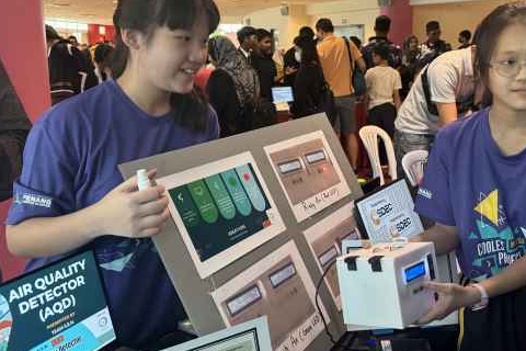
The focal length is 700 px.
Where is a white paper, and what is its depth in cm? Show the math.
Location: (275, 302)
Edge pixels: (250, 267), (306, 348)
Apparent size = sqrt((306 - 250)^2 + (348 - 267)^2) = 98 px
True size ≈ 19.2 cm
Depth = focal length * true size / apparent size = 700 * 19.2 / 98 = 137.1 cm
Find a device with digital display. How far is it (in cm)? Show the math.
Location: (387, 284)
Edge pixels: (343, 304), (436, 262)
Apparent size = sqrt((436 - 343)^2 + (304 - 262)^2) = 102 px
True size ≈ 18.2 cm
Depth = focal length * true size / apparent size = 700 * 18.2 / 102 = 124.9 cm
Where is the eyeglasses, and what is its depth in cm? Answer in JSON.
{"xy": [516, 66], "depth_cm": 141.6}
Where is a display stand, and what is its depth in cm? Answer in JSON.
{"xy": [247, 261], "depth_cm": 134.2}
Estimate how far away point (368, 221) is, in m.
1.676
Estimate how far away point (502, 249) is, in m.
1.445
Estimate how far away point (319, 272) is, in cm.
151.8
